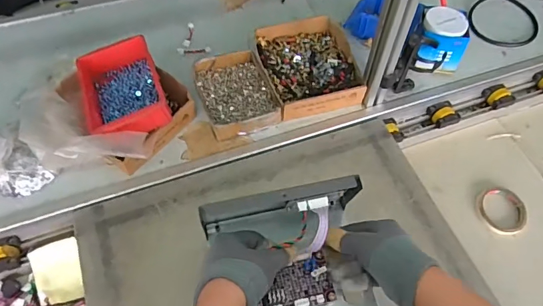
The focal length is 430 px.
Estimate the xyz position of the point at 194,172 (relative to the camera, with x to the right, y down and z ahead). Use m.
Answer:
(-0.139, 0.035, 0.784)

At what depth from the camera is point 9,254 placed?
725mm

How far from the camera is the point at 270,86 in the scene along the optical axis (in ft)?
2.807

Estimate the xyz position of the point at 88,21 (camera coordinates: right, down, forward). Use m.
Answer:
(-0.417, -0.302, 0.991)

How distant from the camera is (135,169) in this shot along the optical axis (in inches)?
30.00

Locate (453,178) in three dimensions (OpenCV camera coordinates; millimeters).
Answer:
(381, 54, 881)

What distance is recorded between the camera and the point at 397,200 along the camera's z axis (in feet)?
2.575

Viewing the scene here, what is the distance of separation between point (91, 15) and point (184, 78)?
1.063 ft

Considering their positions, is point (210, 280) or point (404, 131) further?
point (404, 131)

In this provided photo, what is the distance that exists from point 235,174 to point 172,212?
127 millimetres

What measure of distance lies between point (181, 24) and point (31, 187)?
482 mm

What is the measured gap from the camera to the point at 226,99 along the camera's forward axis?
0.857 metres

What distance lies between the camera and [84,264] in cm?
69.5

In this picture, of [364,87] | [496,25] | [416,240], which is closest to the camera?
[416,240]

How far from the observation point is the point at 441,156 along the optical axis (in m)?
0.903

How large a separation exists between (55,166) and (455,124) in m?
0.816

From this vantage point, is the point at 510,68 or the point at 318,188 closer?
the point at 318,188

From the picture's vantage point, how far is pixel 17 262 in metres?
0.731

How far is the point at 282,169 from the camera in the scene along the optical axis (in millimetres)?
791

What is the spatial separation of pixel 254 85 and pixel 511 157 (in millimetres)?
587

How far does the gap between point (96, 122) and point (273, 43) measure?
40.9 cm

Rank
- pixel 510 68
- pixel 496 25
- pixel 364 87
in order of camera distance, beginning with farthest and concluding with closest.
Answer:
pixel 496 25
pixel 510 68
pixel 364 87

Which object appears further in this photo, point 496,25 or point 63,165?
point 496,25
